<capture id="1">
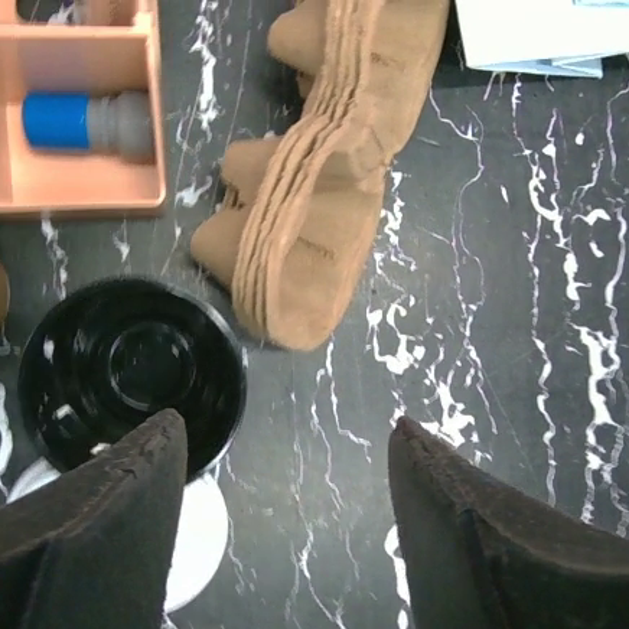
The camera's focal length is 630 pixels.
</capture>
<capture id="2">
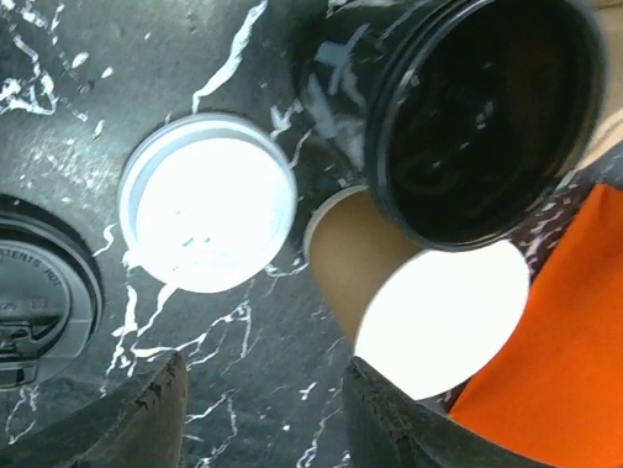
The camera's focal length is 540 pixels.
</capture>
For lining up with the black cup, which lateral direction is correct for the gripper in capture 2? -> right
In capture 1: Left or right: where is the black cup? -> left
